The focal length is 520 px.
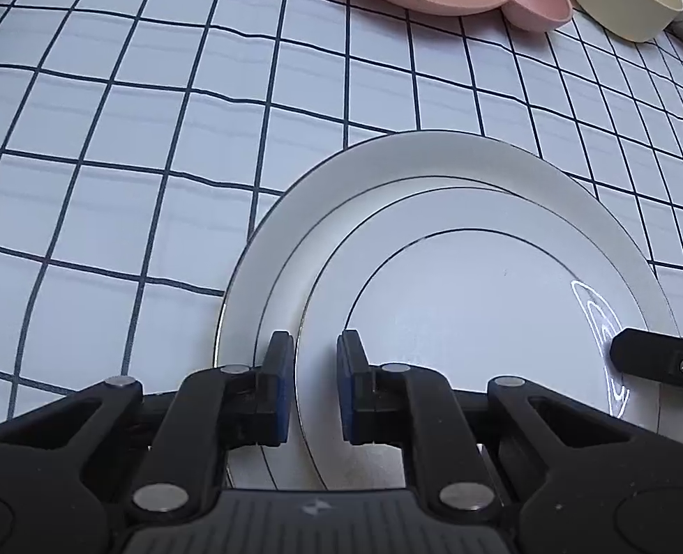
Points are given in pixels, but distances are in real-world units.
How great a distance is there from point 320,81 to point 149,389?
16.8cm

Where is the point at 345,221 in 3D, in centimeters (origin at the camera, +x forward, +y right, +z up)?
(18.3, 0.1, 1.9)

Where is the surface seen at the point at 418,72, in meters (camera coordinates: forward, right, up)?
(0.273, 0.044, 0.113)

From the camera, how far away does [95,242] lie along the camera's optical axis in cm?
18.3

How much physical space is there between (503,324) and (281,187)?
0.350 feet

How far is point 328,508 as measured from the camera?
6.2 cm

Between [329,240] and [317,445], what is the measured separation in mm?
69

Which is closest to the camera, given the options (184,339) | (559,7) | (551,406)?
(551,406)

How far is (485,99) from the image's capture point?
0.916 ft

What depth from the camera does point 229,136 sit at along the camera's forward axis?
0.718 feet

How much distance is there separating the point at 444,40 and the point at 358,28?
56mm

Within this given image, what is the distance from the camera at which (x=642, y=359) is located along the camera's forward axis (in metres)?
0.18

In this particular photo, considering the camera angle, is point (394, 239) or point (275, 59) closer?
point (394, 239)

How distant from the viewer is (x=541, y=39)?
0.33 m

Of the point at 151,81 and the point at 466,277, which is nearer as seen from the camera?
the point at 466,277

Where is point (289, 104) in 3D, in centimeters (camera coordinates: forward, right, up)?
(23.6, -2.4, 8.1)

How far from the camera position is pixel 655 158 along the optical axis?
31.5cm

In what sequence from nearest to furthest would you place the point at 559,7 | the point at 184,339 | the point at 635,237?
the point at 184,339 → the point at 635,237 → the point at 559,7

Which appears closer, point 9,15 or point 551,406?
point 551,406

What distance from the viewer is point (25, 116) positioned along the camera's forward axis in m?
0.19

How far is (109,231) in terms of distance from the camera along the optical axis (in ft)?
0.61

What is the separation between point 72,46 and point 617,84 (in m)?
0.37

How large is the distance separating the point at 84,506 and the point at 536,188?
0.677ft
